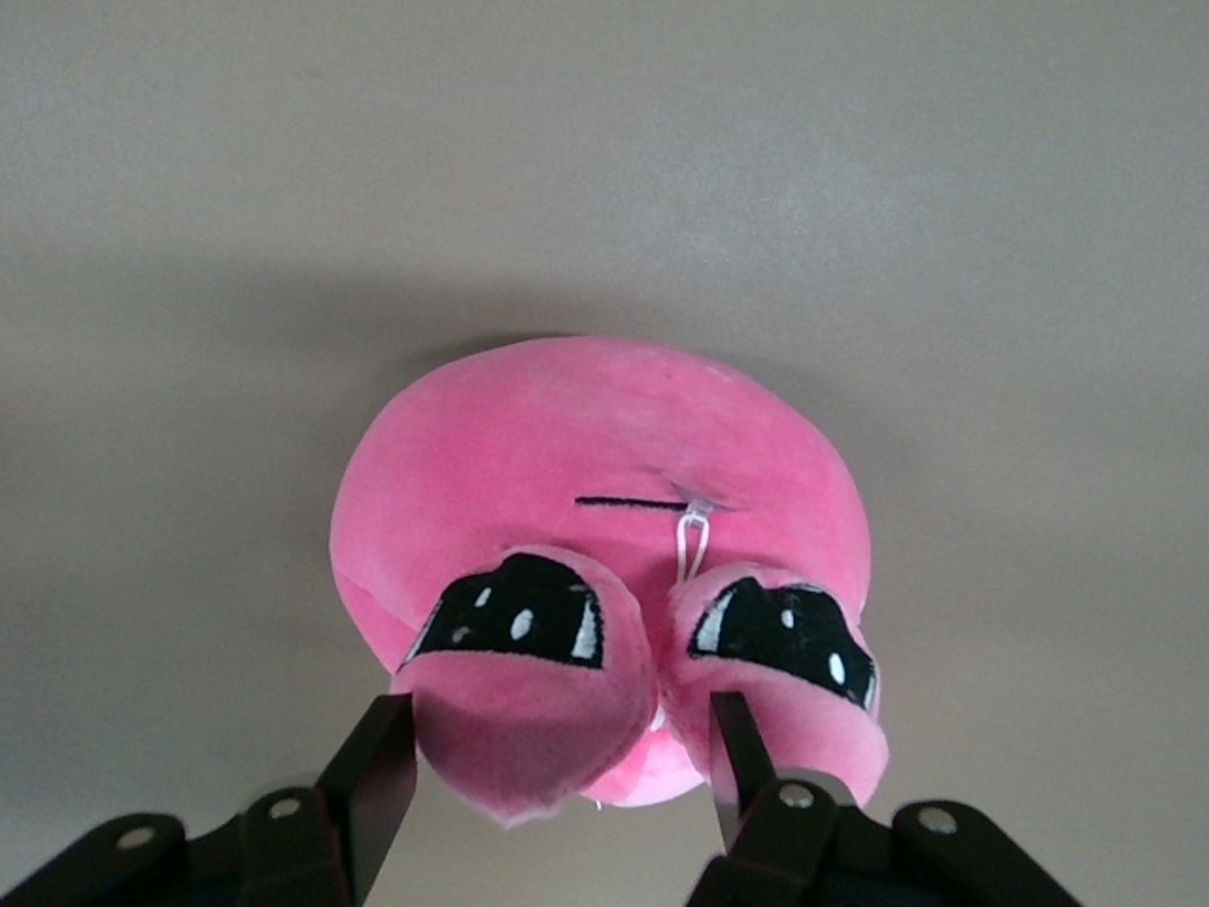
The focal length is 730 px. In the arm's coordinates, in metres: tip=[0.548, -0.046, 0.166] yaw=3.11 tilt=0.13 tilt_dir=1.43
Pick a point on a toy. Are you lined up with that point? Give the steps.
Toy: at (594, 533)
Where the gripper would land: (560, 722)
Error right in the image ≈ 0.007 m
Error up in the image ≈ 0.032 m
Image right, in the arm's axes = (cos(yaw), sin(yaw)) = (cos(3.11), sin(3.11)) = (-1.000, 0.032)
Image up, in the arm's axes = (-sin(yaw), cos(yaw)) = (-0.032, -1.000)
Move = error right * image right + error up * image up = 0.007 * (-1.000, 0.032) + 0.032 * (-0.032, -1.000) = (-0.008, -0.032) m
Goal = tip + move = (0.548, -0.046) + (-0.008, -0.032) = (0.540, -0.078) m
Length of the move = sqrt((-0.008)^2 + (-0.032)^2) = 0.033 m
Lined up (within 0.02 m)? 0.033 >= 0.02, so no
